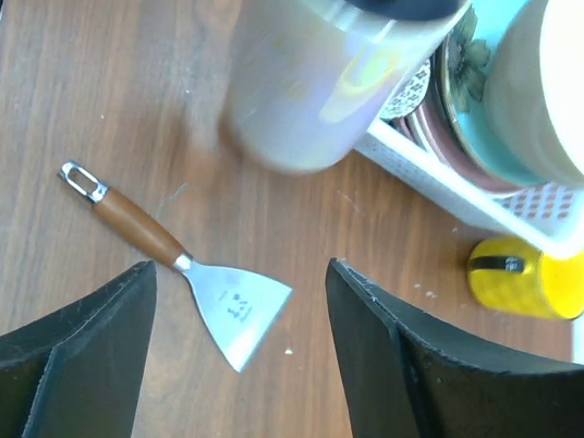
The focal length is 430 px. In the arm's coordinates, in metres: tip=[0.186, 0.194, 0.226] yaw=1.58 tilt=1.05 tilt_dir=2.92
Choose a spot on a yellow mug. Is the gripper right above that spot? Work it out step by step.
Yellow mug: pixel (512, 278)
Spot straight below the gripper: (143, 272)
Error right in the image ≈ 0.355 m
Error up in the image ≈ -0.004 m
Image right, in the arm's axes = (cos(yaw), sin(yaw)) = (cos(1.58), sin(1.58)) = (-0.009, 1.000)
Image up, in the arm's axes = (-sin(yaw), cos(yaw)) = (-1.000, -0.009)
Move = error right × image right + error up × image up = 0.355 × (-0.009, 1.000) + (-0.004) × (-1.000, -0.009) = (0.001, 0.355) m
New position = tip + move = (0.186, 0.194) + (0.001, 0.355) = (0.187, 0.549) m
Distance to move = √(0.001² + 0.355²) = 0.355 m
Lined up (within 0.02 m)? 0.355 ≥ 0.02, so no
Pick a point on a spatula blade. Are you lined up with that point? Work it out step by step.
Spatula blade: pixel (241, 302)
Spot straight below the gripper: (143, 272)
Error right in the image ≈ 0.087 m
Error up in the image ≈ -0.026 m
Image right, in the arm's axes = (cos(yaw), sin(yaw)) = (cos(1.58), sin(1.58)) = (-0.009, 1.000)
Image up, in the arm's axes = (-sin(yaw), cos(yaw)) = (-1.000, -0.009)
Move = error right × image right + error up × image up = 0.087 × (-0.009, 1.000) + (-0.026) × (-1.000, -0.009) = (0.025, 0.087) m
New position = tip + move = (0.186, 0.194) + (0.025, 0.087) = (0.211, 0.281) m
Distance to move = √(0.025² + 0.087²) = 0.091 m
Lined up (within 0.02 m)? 0.091 ≥ 0.02, so no
